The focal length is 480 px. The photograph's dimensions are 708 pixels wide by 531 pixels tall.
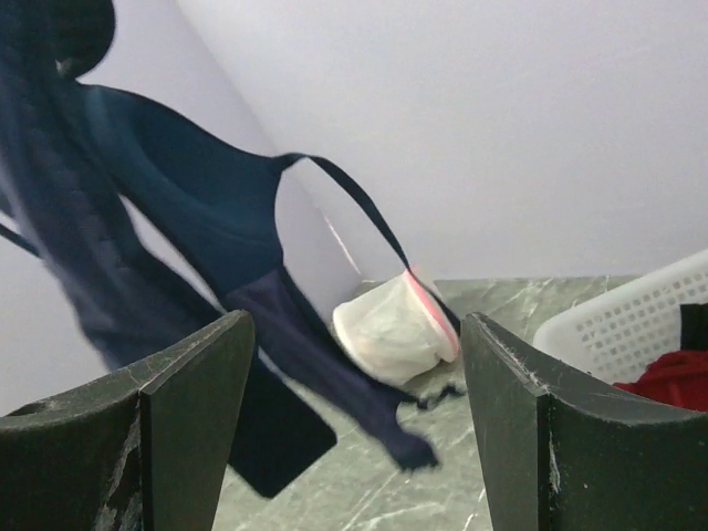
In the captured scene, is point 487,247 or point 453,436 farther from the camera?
point 487,247

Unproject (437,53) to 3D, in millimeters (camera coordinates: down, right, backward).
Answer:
(-283, 112, -632)

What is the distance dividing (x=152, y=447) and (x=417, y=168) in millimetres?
745

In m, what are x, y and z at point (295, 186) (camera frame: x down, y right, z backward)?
(-0.167, -0.121, -1.020)

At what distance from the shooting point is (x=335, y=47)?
0.729 metres

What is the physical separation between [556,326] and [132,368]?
19.18 inches

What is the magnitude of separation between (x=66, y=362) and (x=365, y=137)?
587 millimetres

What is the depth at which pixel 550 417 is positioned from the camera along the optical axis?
0.242 ft

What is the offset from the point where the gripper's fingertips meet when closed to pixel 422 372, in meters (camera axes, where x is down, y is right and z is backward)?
(0.139, 0.100, -0.553)

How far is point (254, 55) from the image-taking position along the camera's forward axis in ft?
2.788

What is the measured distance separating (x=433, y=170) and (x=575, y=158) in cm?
23.0

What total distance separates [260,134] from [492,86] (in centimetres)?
51.5

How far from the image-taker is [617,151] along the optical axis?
0.563m

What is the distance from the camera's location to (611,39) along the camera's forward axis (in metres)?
0.493

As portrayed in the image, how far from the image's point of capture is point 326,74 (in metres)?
0.778

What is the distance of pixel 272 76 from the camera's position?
2.824 ft

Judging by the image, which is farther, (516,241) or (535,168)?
(516,241)

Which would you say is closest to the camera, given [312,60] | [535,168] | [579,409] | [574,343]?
[579,409]

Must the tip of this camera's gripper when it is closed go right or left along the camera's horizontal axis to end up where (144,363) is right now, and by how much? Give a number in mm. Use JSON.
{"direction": "left", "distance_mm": 45}

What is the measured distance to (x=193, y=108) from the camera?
88.7cm

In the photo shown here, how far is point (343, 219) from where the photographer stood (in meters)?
1.017

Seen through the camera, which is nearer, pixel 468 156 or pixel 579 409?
pixel 579 409

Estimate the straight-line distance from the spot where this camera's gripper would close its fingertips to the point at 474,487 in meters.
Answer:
0.461

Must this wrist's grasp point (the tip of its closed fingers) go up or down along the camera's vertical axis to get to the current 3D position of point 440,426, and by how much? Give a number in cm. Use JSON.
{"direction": "down", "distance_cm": 19.3}

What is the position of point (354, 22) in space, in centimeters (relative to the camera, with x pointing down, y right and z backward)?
(-34.7, 0.2, -68.1)

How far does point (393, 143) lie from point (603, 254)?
1.200 ft

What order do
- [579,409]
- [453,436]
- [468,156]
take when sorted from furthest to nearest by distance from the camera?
[468,156] > [453,436] > [579,409]
